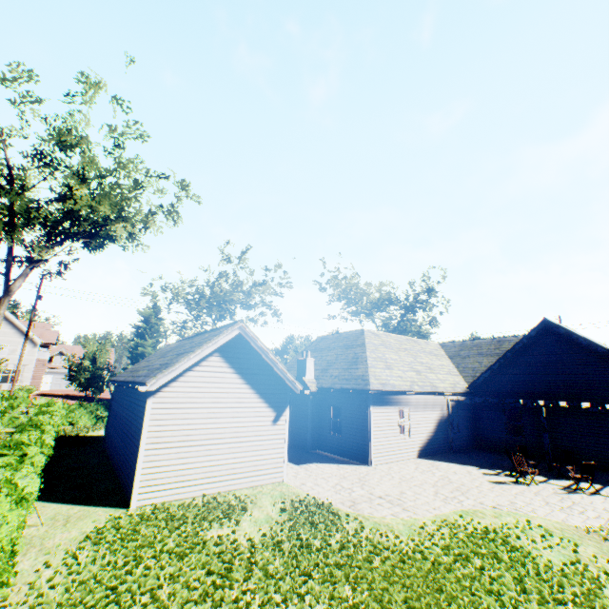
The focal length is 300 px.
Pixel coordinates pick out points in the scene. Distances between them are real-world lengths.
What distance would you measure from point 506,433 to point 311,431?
12086mm

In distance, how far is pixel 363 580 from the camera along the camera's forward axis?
5703 millimetres

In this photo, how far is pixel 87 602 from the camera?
194 inches

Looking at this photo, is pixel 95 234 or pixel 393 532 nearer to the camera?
pixel 393 532

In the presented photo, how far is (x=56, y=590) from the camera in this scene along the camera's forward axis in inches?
206

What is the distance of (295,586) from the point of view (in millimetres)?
5445

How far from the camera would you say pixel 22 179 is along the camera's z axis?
19156 mm

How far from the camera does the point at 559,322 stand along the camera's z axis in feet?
111

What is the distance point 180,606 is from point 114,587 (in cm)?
135

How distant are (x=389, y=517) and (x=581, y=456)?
14.1 m

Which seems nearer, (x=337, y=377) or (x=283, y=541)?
(x=283, y=541)

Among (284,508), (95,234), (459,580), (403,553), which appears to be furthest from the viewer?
(95,234)

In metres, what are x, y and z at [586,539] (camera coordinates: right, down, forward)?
(7.21, 6.00, 7.79)

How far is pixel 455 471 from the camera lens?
13.8 m

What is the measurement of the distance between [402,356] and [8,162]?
89.7 feet

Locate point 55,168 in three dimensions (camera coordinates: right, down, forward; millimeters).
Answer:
(-15693, -8551, 19203)

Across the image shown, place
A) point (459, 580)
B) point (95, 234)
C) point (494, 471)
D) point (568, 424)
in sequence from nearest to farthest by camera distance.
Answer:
point (459, 580) < point (494, 471) < point (568, 424) < point (95, 234)

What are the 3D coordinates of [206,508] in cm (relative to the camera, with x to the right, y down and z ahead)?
(-282, 584, 871)

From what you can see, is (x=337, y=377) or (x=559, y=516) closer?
(x=559, y=516)

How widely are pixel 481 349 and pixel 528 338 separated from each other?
20.6ft

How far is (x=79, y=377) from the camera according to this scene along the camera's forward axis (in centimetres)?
2528

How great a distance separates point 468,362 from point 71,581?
980 inches

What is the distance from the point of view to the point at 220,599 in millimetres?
5066
